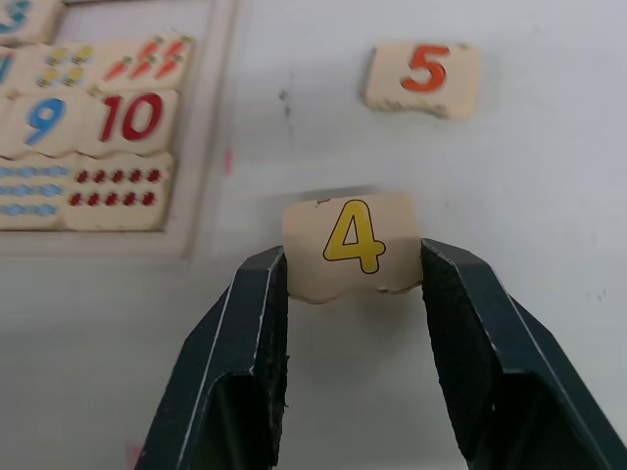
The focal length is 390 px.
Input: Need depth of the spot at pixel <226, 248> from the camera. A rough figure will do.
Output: 5 inches
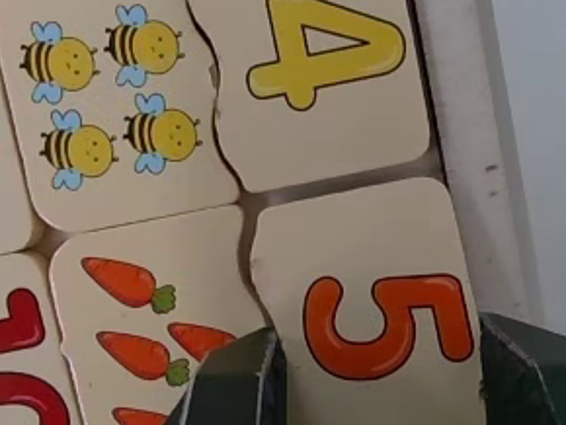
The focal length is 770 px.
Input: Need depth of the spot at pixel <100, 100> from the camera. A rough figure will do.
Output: 4 inches
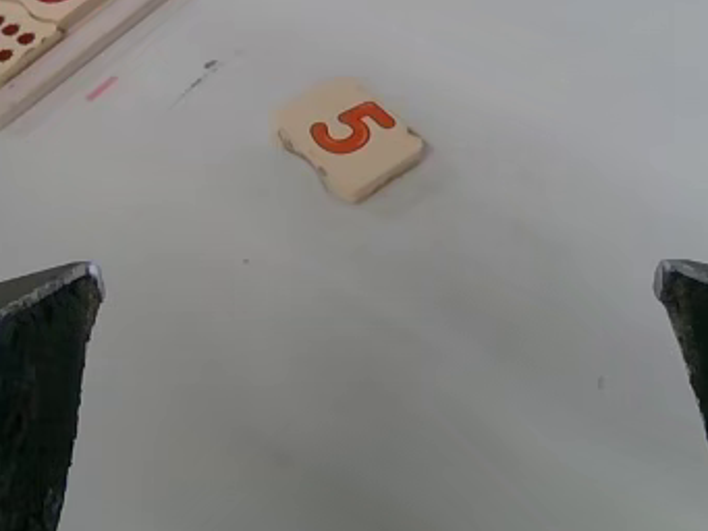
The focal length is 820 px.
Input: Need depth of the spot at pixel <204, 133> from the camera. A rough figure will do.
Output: 8 inches
